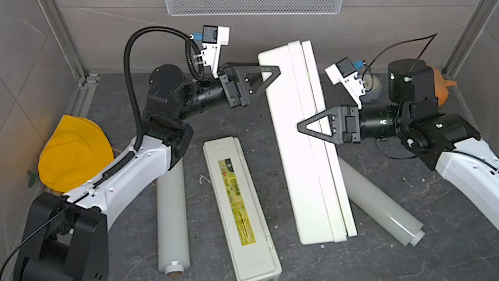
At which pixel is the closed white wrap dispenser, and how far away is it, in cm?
(254, 255), 79.2 cm
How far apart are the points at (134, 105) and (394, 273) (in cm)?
66.1
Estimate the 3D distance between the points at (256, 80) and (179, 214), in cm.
36.7
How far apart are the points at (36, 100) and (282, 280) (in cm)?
71.7
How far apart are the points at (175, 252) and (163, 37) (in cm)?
45.5
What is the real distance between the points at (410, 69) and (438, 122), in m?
0.090
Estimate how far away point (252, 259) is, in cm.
78.9
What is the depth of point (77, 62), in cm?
121.3
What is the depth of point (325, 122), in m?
0.644
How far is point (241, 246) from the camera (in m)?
0.793
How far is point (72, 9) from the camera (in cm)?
109.2
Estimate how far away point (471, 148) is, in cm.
53.4
